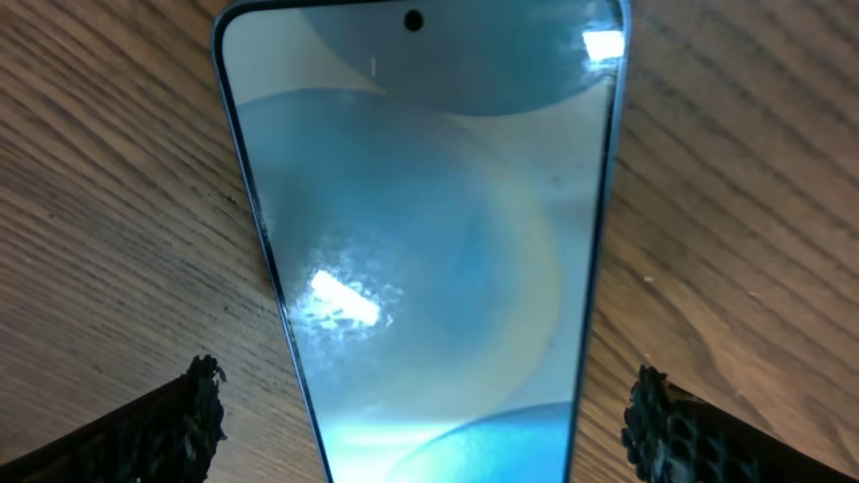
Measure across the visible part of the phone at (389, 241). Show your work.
True size ≈ 7.7 cm
Edge pixels: (262, 241), (599, 241)
Size in pixels = 599 - 262 = 337 px
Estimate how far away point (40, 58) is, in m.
0.09
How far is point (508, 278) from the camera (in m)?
0.10
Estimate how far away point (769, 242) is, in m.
0.11
